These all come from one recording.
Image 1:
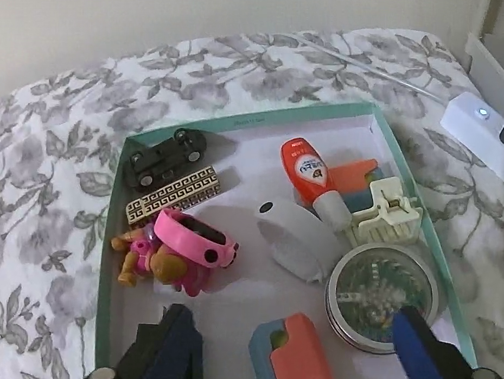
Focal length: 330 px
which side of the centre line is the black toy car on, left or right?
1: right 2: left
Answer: 2
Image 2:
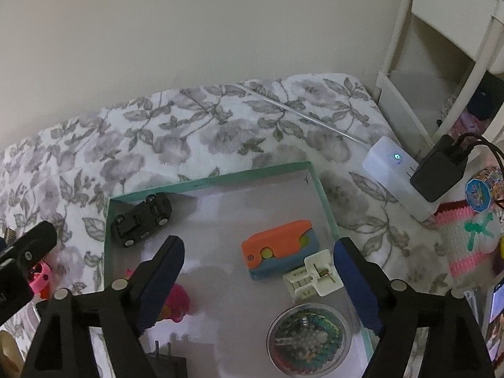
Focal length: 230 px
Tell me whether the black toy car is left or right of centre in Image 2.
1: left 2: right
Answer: 1
